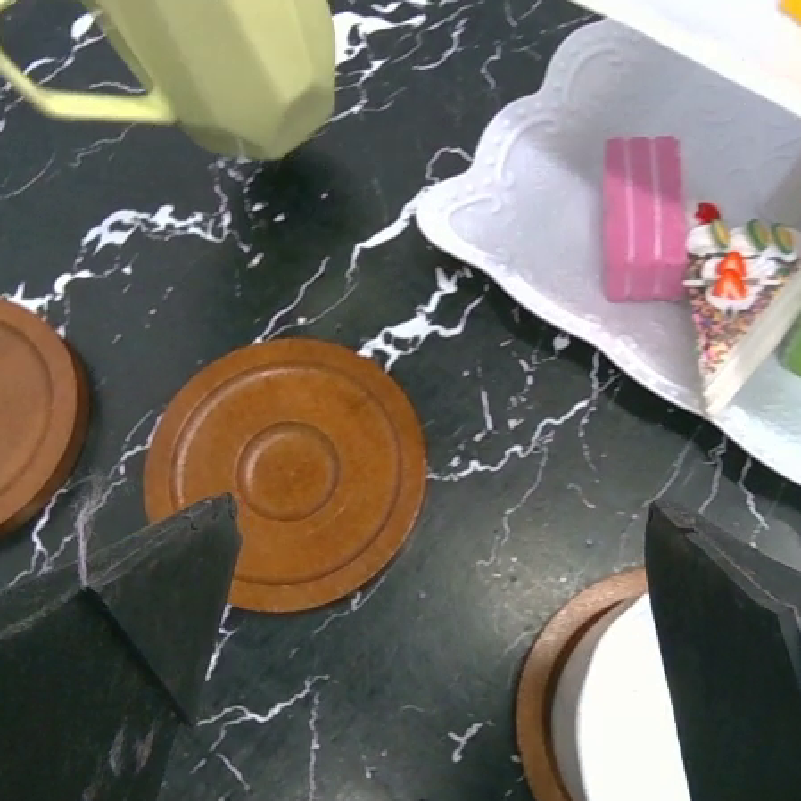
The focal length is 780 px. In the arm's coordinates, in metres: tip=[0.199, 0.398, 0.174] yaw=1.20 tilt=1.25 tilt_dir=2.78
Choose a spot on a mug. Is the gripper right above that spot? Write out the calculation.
Mug: at (225, 50)
Where the gripper would land: (461, 621)
Error right in the picture ≈ -0.078 m
Error up in the picture ≈ 0.179 m
Picture right, in the arm's axes = (cos(yaw), sin(yaw)) = (cos(1.20), sin(1.20)) = (0.362, 0.932)
Picture up, in the arm's axes = (-sin(yaw), cos(yaw)) = (-0.932, 0.362)
Move = error right × picture right + error up × picture up = -0.078 × (0.362, 0.932) + 0.179 × (-0.932, 0.362) = (-0.195, -0.008) m
New position = tip + move = (0.199, 0.398) + (-0.195, -0.008) = (0.004, 0.390) m
Length of the move = √((-0.195)² + (-0.008)²) = 0.195 m
Lined up (within 0.02 m)? 0.195 ≥ 0.02, so no
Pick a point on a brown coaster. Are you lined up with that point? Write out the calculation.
Brown coaster: at (288, 430)
Where the gripper would land: (461, 621)
Error right in the picture ≈ -0.069 m
Error up in the picture ≈ 0.073 m
Picture right, in the arm's axes = (cos(yaw), sin(yaw)) = (cos(1.20), sin(1.20)) = (0.362, 0.932)
Picture up, in the arm's axes = (-sin(yaw), cos(yaw)) = (-0.932, 0.362)
Move = error right × picture right + error up × picture up = -0.069 × (0.362, 0.932) + 0.073 × (-0.932, 0.362) = (-0.093, -0.038) m
New position = tip + move = (0.199, 0.398) + (-0.093, -0.038) = (0.106, 0.360) m
Length of the move = √((-0.093)² + (-0.038)²) = 0.100 m
Lined up (within 0.02 m)? 0.100 ≥ 0.02, so no
